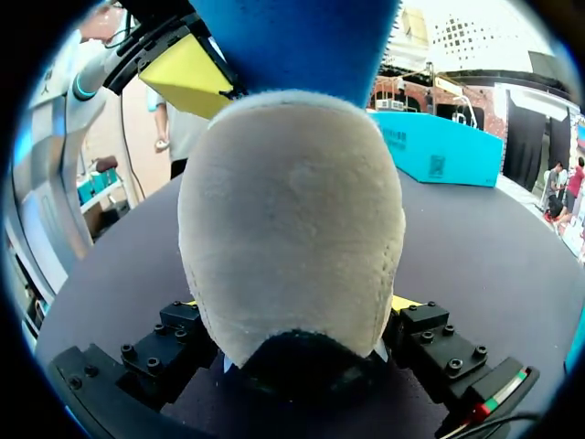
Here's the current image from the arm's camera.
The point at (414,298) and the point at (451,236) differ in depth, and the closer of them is the point at (414,298).
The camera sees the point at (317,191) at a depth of 42 mm.
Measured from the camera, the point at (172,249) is 190 mm away.
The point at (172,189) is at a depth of 394 mm.
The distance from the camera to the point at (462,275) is 129 mm.
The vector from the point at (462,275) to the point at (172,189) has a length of 562 mm.
